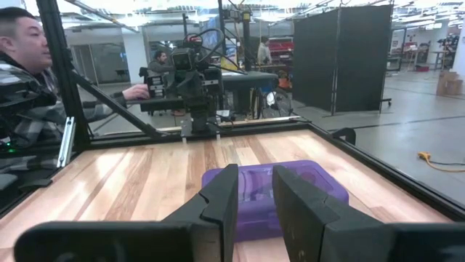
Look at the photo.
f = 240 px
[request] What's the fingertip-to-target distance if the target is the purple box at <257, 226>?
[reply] 256mm.
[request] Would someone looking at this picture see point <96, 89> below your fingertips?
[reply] No.
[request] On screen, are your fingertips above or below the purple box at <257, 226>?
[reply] Above.
